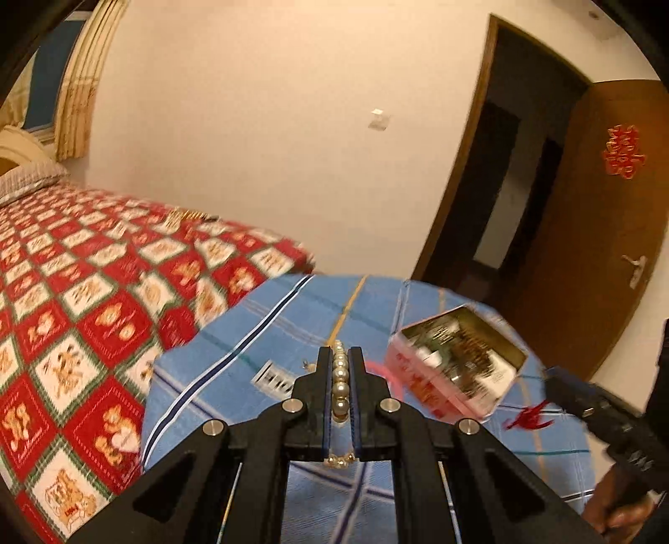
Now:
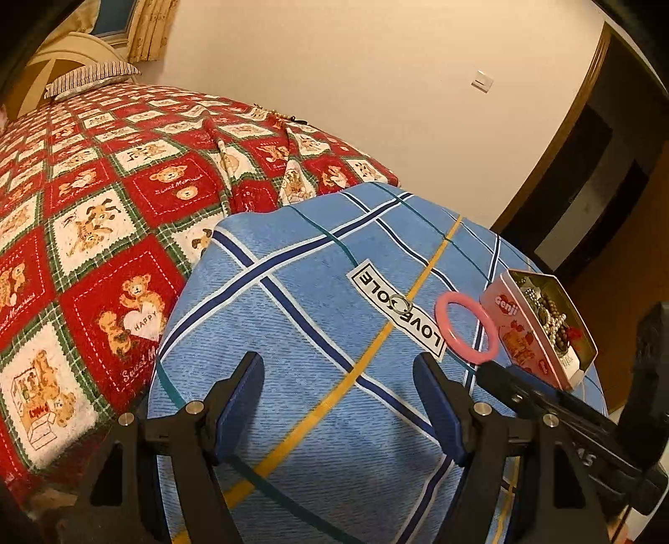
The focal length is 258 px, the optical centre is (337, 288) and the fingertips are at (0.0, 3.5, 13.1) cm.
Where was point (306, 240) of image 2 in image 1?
[217, 361]
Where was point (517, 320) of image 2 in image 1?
[416, 373]
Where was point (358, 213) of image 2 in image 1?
[258, 320]
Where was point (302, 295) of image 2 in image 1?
[220, 406]
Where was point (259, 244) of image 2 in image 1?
[184, 375]
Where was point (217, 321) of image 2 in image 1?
[169, 434]
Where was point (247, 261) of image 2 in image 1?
[178, 390]
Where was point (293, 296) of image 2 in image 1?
[213, 408]
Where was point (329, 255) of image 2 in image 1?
[235, 370]
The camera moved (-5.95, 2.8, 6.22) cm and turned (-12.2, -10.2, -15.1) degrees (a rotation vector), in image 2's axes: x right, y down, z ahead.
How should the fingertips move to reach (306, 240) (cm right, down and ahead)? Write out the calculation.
Same point in image 1: (217, 361)
Lens distortion: too large to triangulate
Depth ≈ 18.2 cm
Right of the camera = (x − centre x) × depth ÷ focal length = (306 − 337) × 18.2 ÷ 258 = -2.2 cm
Down from the camera = (y − centre y) × depth ÷ focal length = (240 − 288) × 18.2 ÷ 258 = -3.4 cm
Offset = (right, down, depth) − fingertips = (-2.2, -3.4, 18.2) − (0.0, 3.5, 13.1) = (-2.2, -6.9, 5.1) cm
Is that point where the fingertips would close? no
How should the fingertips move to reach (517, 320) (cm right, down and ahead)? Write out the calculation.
Same point in image 1: (416, 373)
Lens distortion: too large to triangulate
Depth ≈ 20.4 cm
Right of the camera ≈ 17.5 cm
Down from the camera ≈ 3.1 cm
Offset = (right, down, depth) − fingertips = (17.5, 3.1, 20.4) − (0.0, 3.5, 13.1) = (17.5, -0.4, 7.3) cm
Is that point where the fingertips would close? no
